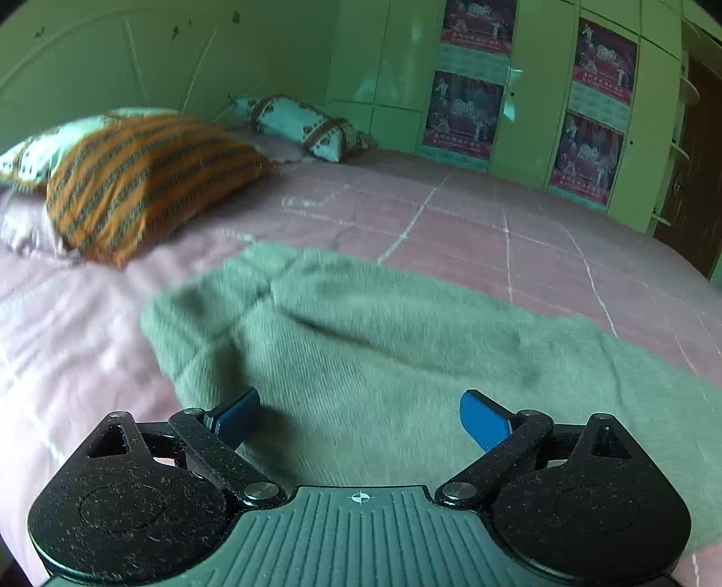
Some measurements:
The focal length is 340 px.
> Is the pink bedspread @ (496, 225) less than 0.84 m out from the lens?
Yes
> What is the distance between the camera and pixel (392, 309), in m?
Close to 0.249 m.
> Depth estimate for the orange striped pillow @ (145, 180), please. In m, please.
Estimated at 0.320 m.
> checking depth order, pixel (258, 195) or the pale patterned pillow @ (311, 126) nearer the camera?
Pixel (258, 195) is nearer the lens.
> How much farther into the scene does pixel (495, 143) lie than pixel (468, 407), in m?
Roughly 1.479 m.
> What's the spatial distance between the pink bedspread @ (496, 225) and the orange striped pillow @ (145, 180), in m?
Close to 0.555 m.
